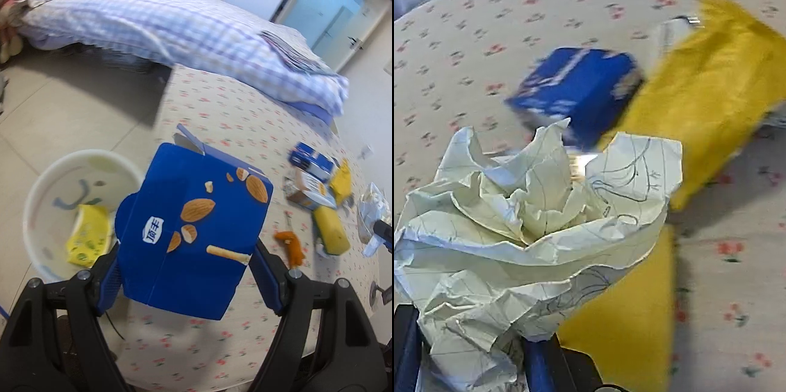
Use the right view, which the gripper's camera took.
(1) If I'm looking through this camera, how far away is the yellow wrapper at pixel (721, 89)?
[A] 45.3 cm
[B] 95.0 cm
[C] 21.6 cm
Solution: C
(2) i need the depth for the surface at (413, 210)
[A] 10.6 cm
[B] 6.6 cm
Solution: A
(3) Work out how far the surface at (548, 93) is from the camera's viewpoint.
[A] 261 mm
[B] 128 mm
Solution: A
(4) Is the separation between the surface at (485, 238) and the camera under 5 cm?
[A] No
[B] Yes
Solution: A
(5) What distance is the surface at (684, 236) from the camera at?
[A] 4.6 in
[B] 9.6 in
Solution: B
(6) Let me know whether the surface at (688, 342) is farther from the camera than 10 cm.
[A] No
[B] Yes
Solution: B
